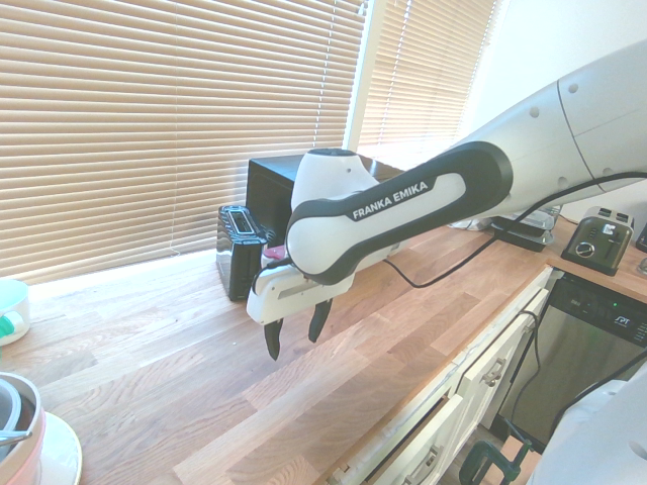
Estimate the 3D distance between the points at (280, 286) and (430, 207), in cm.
28.1
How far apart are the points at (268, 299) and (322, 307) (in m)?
0.14
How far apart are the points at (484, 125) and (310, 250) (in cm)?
21.0
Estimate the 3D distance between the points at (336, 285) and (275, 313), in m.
0.12
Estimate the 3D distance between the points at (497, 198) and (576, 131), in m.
0.08
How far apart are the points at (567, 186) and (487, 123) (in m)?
0.09
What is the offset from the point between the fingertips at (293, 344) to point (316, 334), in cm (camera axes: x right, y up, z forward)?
4.0, 1.2, 1.7
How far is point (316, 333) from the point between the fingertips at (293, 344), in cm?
4.5
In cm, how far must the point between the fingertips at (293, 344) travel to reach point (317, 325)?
5.2
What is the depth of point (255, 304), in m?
0.58
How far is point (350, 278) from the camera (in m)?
0.69
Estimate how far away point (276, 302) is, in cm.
59.2
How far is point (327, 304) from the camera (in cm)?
69.8
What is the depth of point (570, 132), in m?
0.33
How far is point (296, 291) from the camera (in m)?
0.61
